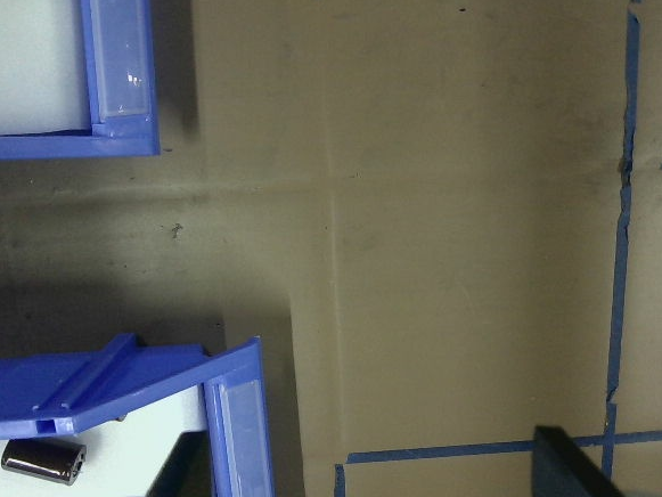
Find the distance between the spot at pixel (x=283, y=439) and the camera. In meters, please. About 0.449 meters.
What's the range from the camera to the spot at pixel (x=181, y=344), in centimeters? About 42.7 centimeters.
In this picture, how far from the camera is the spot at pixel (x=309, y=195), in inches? About 16.0 inches.
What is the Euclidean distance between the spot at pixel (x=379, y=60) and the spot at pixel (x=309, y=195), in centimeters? About 11.2 centimeters.
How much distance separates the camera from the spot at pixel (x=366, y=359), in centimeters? About 43.7 centimeters.
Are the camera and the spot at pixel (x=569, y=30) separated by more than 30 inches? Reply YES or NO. NO.
